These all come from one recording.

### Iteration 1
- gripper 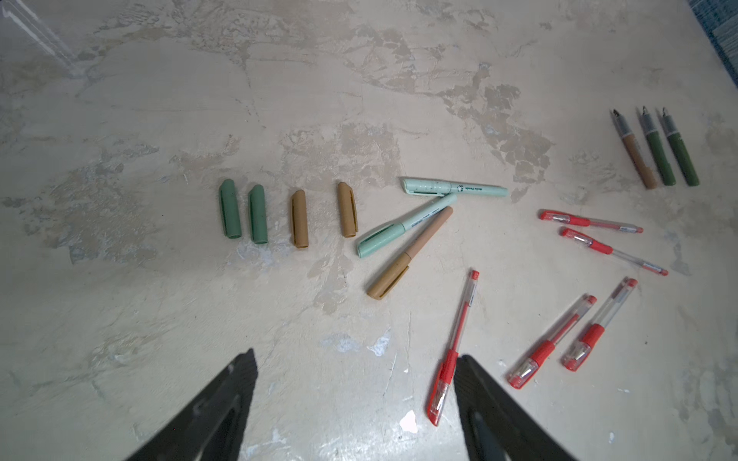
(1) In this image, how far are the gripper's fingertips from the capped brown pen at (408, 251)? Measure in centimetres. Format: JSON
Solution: {"value_cm": 19.6}

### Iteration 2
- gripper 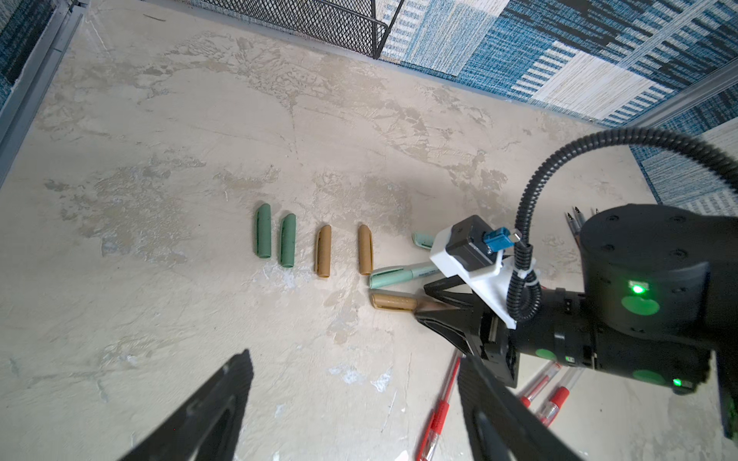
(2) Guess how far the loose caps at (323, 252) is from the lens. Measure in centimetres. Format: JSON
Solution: {"value_cm": 29.6}
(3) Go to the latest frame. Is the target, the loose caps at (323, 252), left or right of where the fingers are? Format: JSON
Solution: {"value": "left"}

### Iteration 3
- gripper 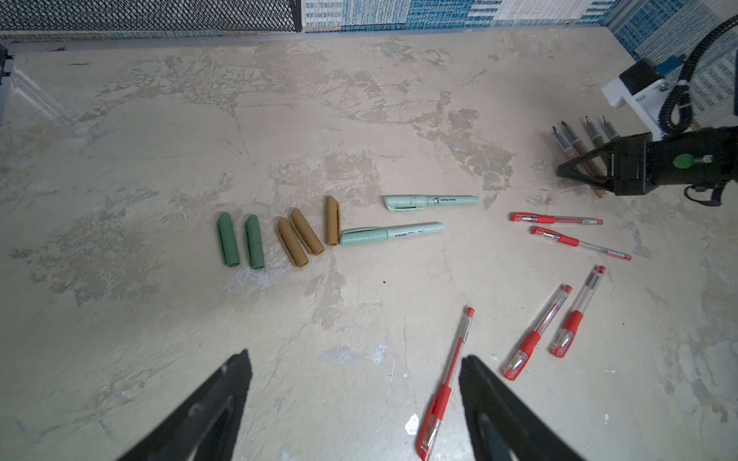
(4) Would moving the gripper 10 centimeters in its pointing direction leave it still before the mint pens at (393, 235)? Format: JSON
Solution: {"value": true}

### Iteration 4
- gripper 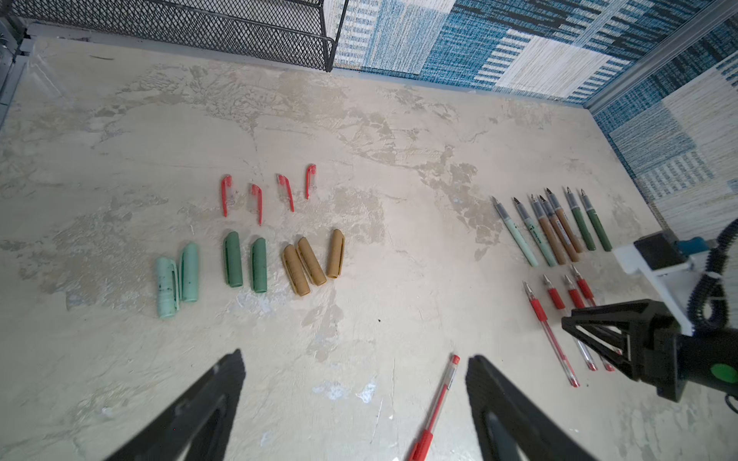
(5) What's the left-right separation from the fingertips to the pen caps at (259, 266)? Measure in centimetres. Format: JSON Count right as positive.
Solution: {"right_cm": -10.3}
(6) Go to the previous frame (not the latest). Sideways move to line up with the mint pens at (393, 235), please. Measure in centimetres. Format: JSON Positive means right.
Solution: {"right_cm": 5.1}
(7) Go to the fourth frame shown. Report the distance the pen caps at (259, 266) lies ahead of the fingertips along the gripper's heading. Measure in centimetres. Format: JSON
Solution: {"value_cm": 17.7}
